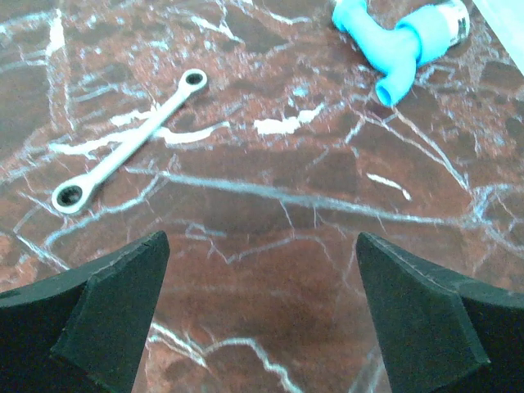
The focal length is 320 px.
- In the left-right direction, how far is the metal wrench at (x=74, y=194) from the fingers?
- 114 mm left
- What's the camera depth reading for the metal wrench at (x=74, y=194)?
- 200 mm
